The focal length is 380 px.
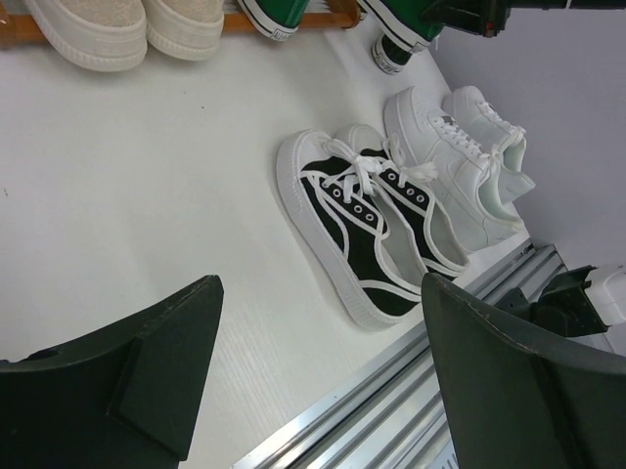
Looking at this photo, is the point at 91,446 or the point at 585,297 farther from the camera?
the point at 585,297

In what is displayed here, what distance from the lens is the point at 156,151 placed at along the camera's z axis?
37.4 centimetres

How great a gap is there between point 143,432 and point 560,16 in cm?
85.5

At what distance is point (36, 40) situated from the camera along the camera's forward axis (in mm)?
345

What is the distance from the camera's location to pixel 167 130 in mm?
389

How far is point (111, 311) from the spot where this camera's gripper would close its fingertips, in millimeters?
233

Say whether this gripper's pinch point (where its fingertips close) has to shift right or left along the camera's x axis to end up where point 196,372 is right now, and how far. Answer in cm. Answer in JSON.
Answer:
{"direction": "left", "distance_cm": 3.9}

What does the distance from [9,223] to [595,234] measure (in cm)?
88.1

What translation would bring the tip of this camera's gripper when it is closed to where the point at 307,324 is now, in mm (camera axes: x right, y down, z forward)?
(-12, 75, 252)

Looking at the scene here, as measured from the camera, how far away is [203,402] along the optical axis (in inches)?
12.61

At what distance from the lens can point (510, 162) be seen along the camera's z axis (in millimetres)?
601

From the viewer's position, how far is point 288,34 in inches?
19.22

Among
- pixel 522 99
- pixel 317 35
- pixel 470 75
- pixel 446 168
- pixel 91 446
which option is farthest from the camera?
pixel 470 75

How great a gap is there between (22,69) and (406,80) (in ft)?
1.860

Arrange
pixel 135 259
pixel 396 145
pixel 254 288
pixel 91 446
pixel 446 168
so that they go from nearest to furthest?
pixel 91 446 < pixel 135 259 < pixel 254 288 < pixel 396 145 < pixel 446 168

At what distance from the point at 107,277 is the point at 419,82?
0.628m

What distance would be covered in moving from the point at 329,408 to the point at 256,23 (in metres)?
0.457

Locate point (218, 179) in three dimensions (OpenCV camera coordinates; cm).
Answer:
(-10.5, -5.9, 40.2)

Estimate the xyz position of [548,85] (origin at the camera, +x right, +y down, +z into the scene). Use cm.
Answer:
(43.0, -27.9, 70.5)

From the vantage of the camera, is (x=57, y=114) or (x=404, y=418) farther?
(x=404, y=418)

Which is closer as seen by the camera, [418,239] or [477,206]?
[418,239]

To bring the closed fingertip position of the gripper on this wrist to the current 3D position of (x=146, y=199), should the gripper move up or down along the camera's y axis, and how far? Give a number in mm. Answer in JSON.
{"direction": "up", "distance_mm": 52}

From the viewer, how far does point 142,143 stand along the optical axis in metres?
0.369

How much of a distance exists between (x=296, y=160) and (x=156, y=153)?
14.4 cm

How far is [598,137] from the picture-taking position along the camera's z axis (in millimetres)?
673

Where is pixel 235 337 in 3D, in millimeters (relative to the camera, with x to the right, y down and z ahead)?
(-77, 95, 354)

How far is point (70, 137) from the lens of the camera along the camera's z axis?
334 mm
